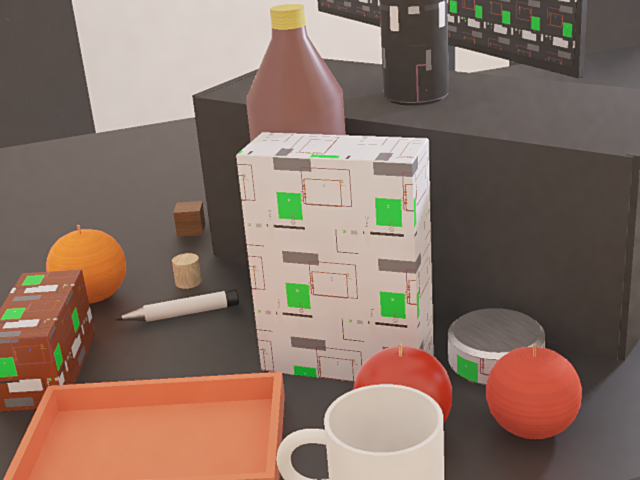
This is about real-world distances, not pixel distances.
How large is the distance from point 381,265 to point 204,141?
1.105ft

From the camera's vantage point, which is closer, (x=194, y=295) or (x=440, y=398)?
(x=440, y=398)

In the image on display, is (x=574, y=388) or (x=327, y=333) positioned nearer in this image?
(x=574, y=388)

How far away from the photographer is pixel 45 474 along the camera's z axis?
28.89 inches

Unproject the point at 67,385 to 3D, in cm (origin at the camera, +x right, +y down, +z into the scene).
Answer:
(-22.1, 12.7, 80.7)

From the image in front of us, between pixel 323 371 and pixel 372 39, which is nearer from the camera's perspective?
pixel 323 371

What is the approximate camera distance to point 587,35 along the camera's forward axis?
2104 millimetres

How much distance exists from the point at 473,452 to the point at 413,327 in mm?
116

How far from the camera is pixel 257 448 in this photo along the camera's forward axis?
74.4 centimetres

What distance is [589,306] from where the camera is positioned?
0.820m

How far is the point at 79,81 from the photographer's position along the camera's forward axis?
7.853 feet

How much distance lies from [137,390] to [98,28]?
101.12 inches

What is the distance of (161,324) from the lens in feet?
3.104

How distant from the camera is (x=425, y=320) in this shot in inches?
31.80

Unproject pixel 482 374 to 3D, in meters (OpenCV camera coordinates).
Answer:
(0.140, 0.116, 0.797)

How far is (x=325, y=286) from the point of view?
2.595 feet

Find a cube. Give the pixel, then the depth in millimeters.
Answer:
(189, 218), 1133 millimeters

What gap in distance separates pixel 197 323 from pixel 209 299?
29 mm
